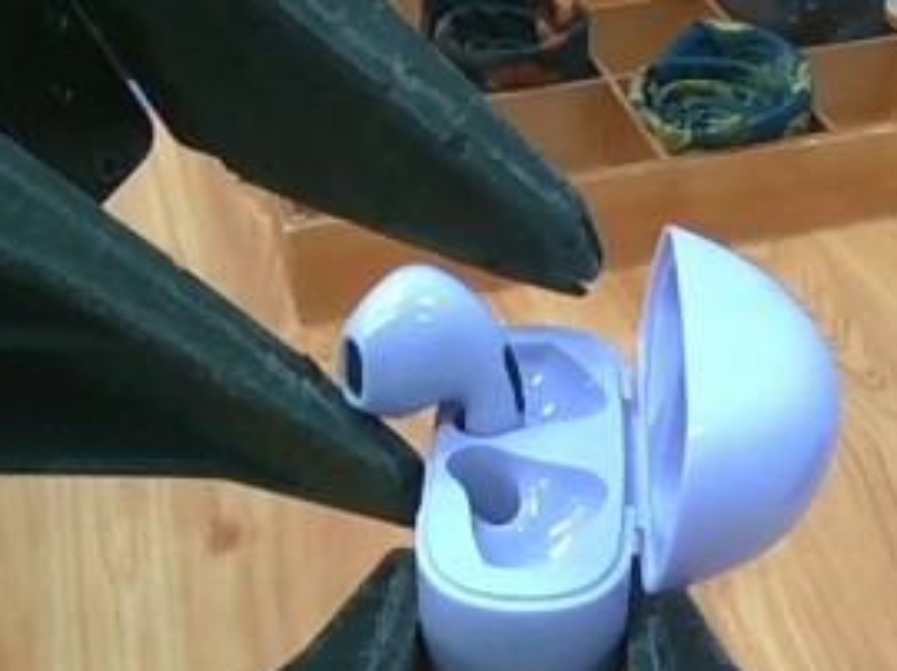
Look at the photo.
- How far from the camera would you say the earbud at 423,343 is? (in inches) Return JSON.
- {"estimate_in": 5.0}
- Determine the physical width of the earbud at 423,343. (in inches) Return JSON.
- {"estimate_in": 0.7}
